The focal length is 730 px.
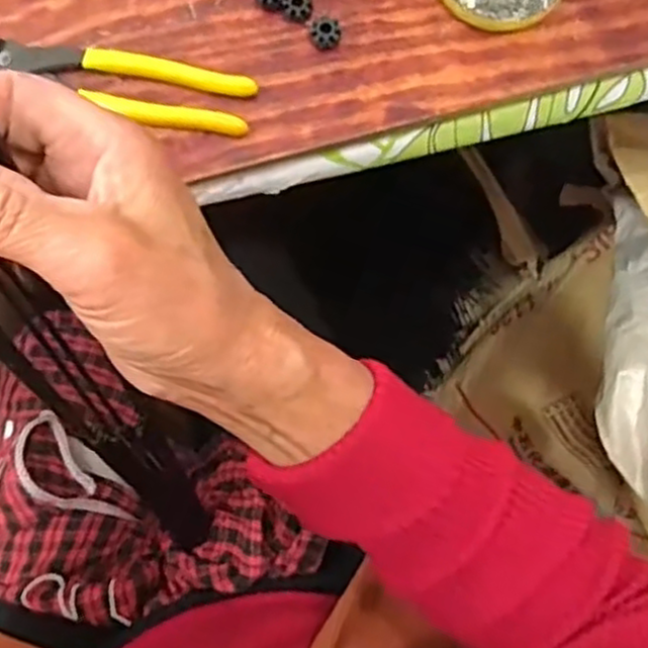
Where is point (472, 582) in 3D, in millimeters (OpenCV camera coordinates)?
(56, 97, 291)

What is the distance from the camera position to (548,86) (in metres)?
0.45

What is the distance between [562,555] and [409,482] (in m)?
0.07

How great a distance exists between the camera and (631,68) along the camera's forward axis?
458 millimetres

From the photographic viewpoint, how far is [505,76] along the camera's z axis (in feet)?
1.46

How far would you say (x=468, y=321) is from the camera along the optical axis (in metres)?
1.13

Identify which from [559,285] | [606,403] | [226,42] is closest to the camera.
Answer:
[226,42]

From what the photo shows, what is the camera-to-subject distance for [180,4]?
448 mm

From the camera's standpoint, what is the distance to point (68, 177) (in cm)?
23.4

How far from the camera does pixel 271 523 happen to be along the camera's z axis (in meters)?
0.51

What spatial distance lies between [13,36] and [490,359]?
2.497 feet

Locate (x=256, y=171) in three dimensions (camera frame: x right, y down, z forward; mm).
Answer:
(-43, -96, 450)

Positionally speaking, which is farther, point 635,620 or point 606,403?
point 606,403

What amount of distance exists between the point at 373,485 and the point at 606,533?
0.10 m

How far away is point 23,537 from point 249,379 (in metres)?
0.38

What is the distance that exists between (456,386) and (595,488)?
0.735ft

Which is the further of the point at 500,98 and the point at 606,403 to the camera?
the point at 606,403

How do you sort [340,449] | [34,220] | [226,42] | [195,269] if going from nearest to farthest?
[34,220]
[195,269]
[340,449]
[226,42]

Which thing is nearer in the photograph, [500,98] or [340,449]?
[340,449]

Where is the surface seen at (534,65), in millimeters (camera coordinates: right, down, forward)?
(131, -161, 446)

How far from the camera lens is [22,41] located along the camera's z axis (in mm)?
449

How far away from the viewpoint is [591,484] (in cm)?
96.7

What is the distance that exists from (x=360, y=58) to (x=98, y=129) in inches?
10.31
